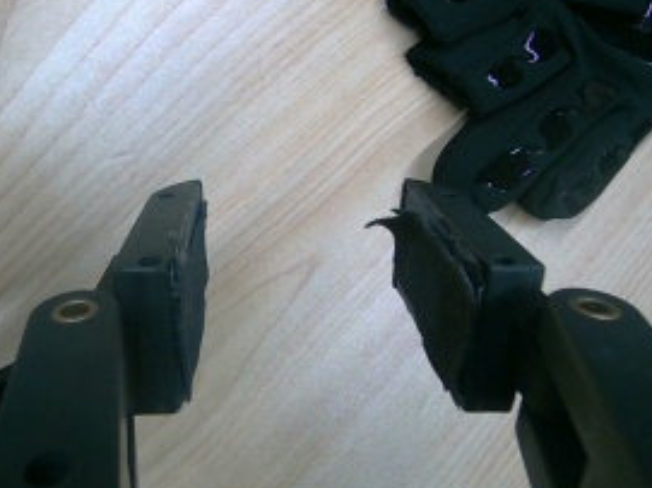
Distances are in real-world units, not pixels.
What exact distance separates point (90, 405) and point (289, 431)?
10.6 centimetres

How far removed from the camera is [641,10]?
198 millimetres

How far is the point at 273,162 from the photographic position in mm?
166

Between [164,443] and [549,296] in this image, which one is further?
[164,443]

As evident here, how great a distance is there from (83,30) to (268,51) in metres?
0.06

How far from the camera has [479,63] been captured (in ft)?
0.58

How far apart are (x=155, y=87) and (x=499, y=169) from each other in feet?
0.36

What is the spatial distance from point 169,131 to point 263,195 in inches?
1.41

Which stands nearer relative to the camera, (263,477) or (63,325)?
(63,325)

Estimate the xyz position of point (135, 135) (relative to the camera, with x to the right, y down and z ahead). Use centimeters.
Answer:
(-5.9, -3.4, 15.6)

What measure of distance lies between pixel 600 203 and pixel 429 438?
105mm

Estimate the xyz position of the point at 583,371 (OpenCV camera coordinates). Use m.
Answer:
(0.031, 0.015, 0.066)

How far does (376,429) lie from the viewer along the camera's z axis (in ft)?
0.53

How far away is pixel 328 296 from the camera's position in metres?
0.16

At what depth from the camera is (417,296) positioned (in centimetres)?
10.6

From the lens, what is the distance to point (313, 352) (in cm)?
16.0

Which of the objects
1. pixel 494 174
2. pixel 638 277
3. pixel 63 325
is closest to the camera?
pixel 63 325

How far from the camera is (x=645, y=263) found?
0.20m

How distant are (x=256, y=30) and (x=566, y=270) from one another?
13.4cm

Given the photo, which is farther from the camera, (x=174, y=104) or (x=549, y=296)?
(x=174, y=104)

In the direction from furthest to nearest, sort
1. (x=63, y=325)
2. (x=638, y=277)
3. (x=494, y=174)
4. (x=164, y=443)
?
(x=638, y=277) → (x=494, y=174) → (x=164, y=443) → (x=63, y=325)

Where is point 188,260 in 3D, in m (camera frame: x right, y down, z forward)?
(-0.024, 0.003, 0.089)

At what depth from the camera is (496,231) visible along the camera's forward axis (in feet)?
0.30
